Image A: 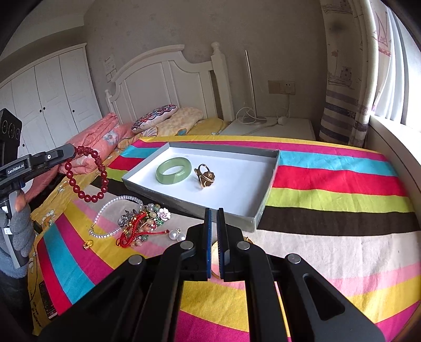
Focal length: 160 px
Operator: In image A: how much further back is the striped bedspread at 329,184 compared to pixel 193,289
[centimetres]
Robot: Something like 8.4 cm.
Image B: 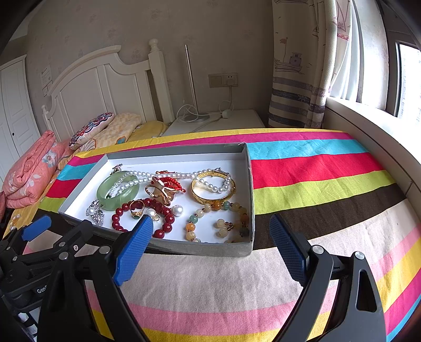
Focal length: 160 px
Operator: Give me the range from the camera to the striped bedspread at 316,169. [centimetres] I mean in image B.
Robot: 22.7 cm.
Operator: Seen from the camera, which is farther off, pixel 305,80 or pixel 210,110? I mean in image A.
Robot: That's pixel 210,110.
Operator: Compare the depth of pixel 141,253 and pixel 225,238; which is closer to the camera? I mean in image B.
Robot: Pixel 141,253.
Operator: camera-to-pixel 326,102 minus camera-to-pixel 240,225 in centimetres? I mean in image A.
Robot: Pixel 326,102 is farther by 36.7 cm.
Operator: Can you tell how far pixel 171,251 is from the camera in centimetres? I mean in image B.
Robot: Maybe 14.9 cm.
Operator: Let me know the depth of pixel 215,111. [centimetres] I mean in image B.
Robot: The camera is 99.8 cm from pixel 215,111.
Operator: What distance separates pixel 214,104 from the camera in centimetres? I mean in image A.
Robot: About 109.7 cm.
